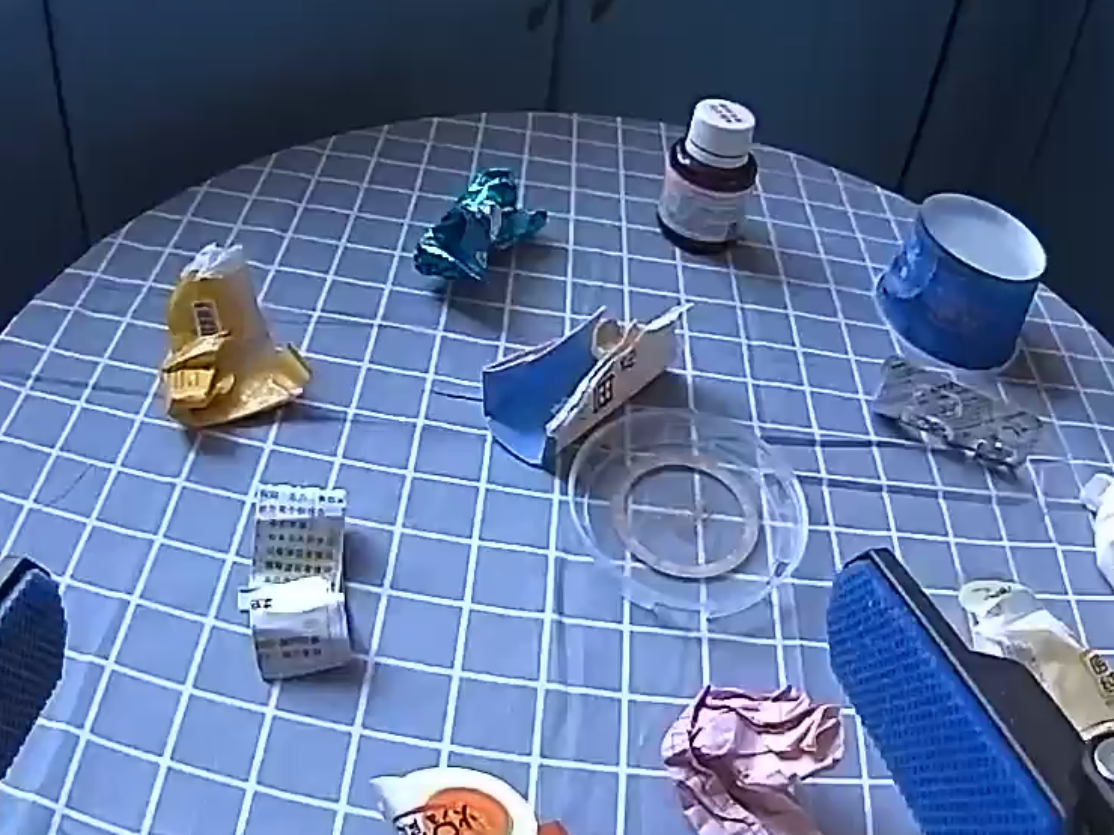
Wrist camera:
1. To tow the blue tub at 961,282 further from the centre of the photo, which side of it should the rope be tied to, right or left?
right
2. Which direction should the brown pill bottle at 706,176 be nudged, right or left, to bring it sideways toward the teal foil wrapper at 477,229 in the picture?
left
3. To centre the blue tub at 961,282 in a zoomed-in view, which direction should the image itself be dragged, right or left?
left
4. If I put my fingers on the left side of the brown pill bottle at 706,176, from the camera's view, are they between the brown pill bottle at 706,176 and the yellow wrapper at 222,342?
yes
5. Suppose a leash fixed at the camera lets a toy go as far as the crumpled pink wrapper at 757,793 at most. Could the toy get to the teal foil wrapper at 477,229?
no
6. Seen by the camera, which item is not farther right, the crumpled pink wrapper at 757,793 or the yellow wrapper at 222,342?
the yellow wrapper
